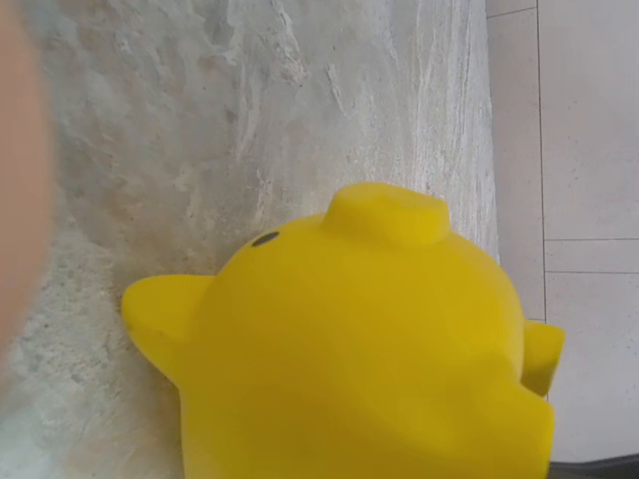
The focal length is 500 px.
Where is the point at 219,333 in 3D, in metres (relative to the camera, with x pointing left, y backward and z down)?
(0.023, -0.119, 0.021)

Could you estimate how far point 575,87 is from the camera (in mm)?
532

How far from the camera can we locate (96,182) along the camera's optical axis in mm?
132

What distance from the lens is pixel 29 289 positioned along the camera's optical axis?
11.8 centimetres

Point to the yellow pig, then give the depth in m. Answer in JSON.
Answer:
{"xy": [355, 421], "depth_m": 0.100}

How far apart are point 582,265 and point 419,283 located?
552 millimetres

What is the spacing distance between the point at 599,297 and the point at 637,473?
52.1cm

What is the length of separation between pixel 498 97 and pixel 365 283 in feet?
1.687

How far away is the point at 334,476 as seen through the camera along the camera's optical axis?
10.1 centimetres

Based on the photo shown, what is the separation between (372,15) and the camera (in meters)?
0.267

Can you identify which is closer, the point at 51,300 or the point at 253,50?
the point at 51,300

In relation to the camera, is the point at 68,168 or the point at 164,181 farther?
the point at 164,181

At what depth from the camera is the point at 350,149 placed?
24.8 centimetres

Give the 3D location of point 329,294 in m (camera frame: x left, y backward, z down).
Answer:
(-0.003, -0.113, 0.012)

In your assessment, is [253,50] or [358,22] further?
[358,22]

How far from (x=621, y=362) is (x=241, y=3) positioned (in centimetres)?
61.7

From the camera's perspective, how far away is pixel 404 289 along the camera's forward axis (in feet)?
0.370

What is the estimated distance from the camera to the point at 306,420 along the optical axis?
104 mm
